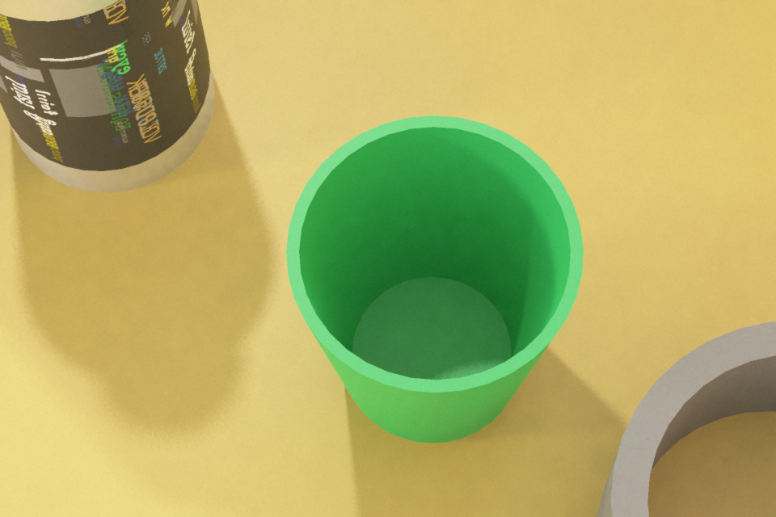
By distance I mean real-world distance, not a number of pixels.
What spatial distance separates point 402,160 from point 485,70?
0.292 feet

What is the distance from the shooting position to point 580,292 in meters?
0.544

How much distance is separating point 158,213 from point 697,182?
5.84 inches

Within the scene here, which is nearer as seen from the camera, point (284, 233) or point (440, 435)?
point (440, 435)

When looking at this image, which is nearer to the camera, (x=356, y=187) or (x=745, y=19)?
(x=356, y=187)

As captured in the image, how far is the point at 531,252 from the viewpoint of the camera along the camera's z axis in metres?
0.498

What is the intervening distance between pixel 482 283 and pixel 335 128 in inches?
2.54

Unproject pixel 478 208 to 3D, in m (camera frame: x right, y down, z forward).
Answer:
(0.023, -0.012, 0.505)

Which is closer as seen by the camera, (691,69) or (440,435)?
(440,435)

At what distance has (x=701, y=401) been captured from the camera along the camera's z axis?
0.500 metres

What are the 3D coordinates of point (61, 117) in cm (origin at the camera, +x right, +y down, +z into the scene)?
(-8.3, -3.6, 51.1)

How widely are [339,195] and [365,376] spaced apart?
0.051 m

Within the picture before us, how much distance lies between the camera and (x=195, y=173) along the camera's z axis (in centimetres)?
55.8

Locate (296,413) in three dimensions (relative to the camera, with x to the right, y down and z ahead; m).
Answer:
(-0.024, 0.041, 0.533)

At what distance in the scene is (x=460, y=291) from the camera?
21.27 inches

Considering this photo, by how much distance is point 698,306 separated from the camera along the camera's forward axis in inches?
21.34

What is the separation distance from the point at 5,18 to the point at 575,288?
14.5cm

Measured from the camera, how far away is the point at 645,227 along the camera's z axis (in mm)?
551

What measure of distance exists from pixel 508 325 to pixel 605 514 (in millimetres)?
66

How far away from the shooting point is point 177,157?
1.814 ft

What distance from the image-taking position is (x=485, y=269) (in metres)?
0.528
